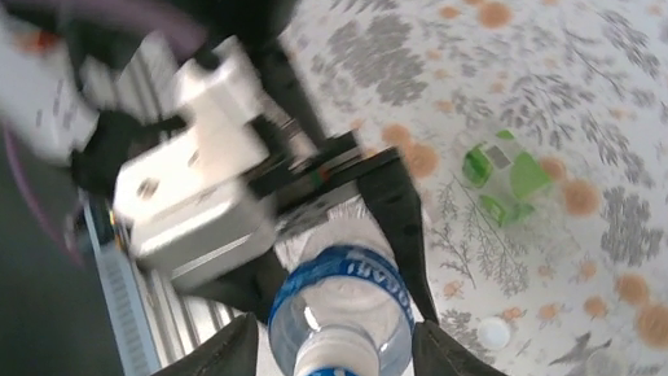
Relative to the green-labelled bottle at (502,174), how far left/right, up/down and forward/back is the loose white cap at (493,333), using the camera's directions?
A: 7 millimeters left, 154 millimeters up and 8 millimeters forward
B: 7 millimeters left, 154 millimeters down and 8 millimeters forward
B
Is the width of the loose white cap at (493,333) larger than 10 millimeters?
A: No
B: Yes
B
